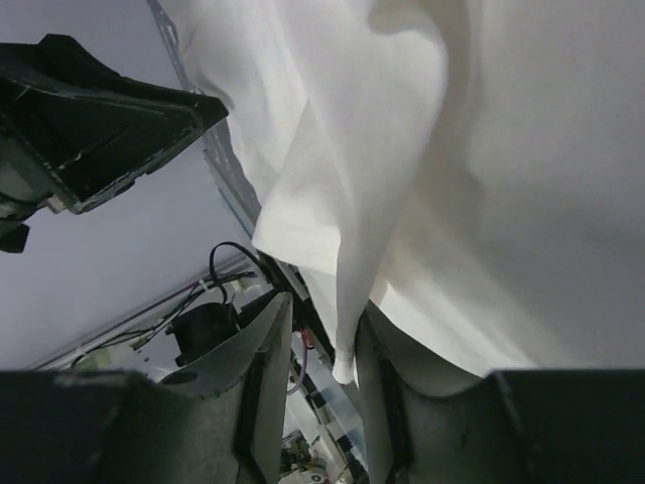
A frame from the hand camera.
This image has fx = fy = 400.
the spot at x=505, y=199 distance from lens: 10 centimetres.
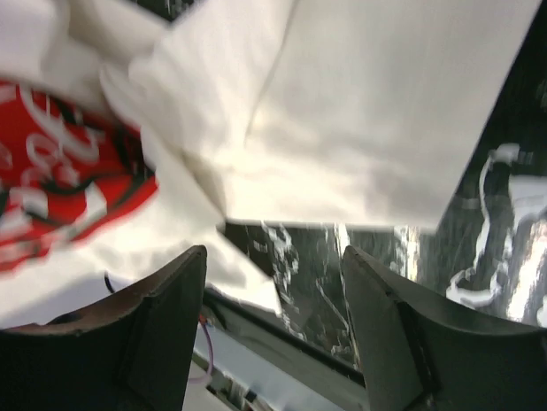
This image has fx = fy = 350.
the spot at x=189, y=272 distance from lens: 12 centimetres.
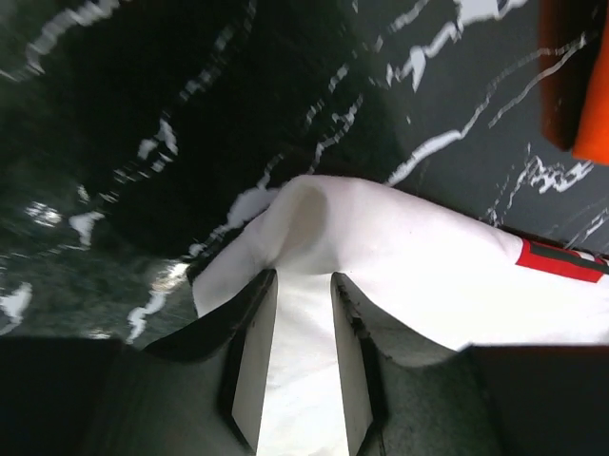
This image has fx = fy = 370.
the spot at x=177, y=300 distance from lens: 14 centimetres.
